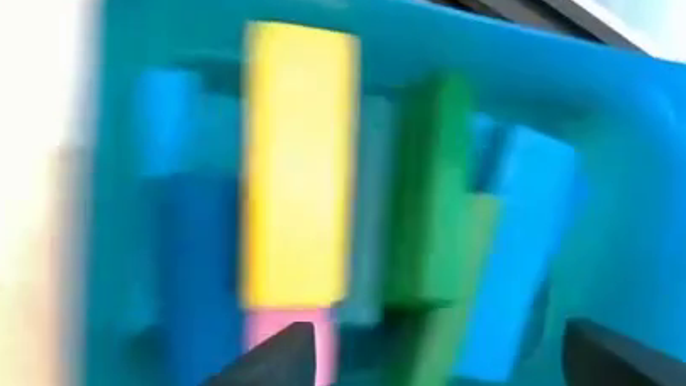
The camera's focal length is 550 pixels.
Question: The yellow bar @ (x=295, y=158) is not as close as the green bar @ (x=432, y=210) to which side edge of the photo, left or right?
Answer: right

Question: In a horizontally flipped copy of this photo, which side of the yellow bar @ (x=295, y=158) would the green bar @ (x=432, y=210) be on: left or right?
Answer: left

